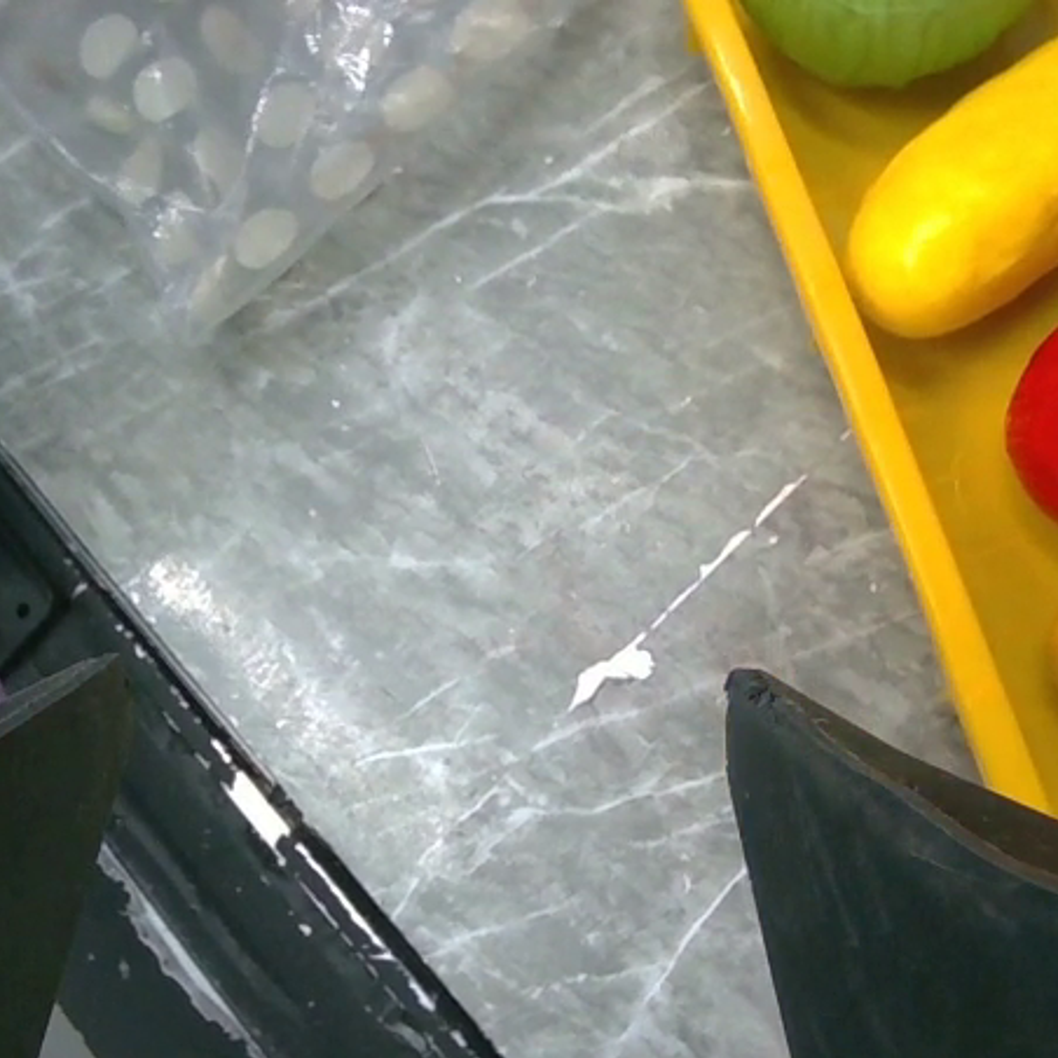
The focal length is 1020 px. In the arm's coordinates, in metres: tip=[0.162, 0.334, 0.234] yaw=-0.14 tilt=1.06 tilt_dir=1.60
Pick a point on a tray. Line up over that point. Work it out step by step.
Tray: pixel (853, 399)
Going straight down, the gripper lands at: (625, 712)
Gap right in the picture: about 0.077 m
Gap up in the picture: about 0.088 m
Picture right, in the arm's axes = (cos(yaw), sin(yaw)) = (cos(-0.14), sin(-0.14)) = (0.990, -0.140)
Picture up, in the arm's axes = (-sin(yaw), cos(yaw)) = (0.140, 0.990)
Move = gap right * picture right + gap up * picture up = 0.077 * (0.990, -0.140) + 0.088 * (0.140, 0.990) = (0.089, 0.076) m
Goal = tip + move = (0.162, 0.334) + (0.089, 0.076) = (0.251, 0.410) m
Length of the move = sqrt(0.089^2 + 0.076^2) = 0.117 m
Lined up before the move (within 0.02 m)? 0.117 >= 0.02, so no
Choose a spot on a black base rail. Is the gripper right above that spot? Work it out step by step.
Black base rail: pixel (221, 797)
Going straight down, the gripper lands at: (625, 712)
Gap right in the picture: about -0.156 m
Gap up in the picture: about -0.032 m
Picture right, in the arm's axes = (cos(yaw), sin(yaw)) = (cos(-0.14), sin(-0.14)) = (0.990, -0.140)
Picture up, in the arm's axes = (-sin(yaw), cos(yaw)) = (0.140, 0.990)
Move = gap right * picture right + gap up * picture up = -0.156 * (0.990, -0.140) + (-0.032) * (0.140, 0.990) = (-0.159, -0.010) m
Goal = tip + move = (0.162, 0.334) + (-0.159, -0.010) = (0.003, 0.324) m
Length of the move = sqrt((-0.159)^2 + (-0.010)^2) = 0.159 m
Lined up (within 0.02 m)? 0.159 >= 0.02, so no
